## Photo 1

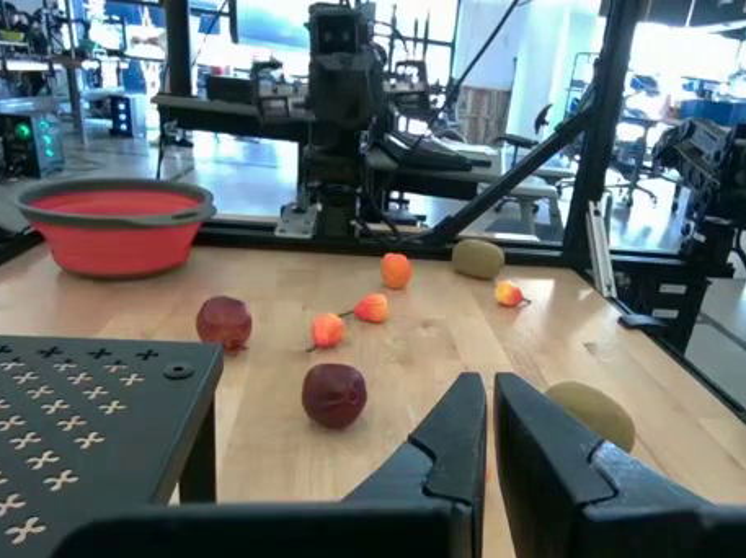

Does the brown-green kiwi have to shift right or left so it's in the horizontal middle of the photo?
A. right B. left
B
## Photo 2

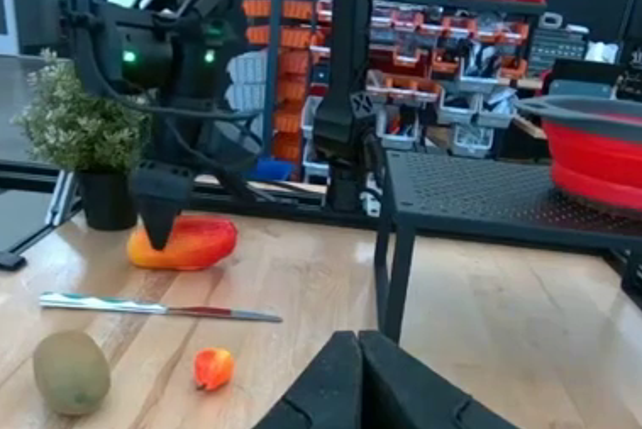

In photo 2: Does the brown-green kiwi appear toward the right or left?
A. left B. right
A
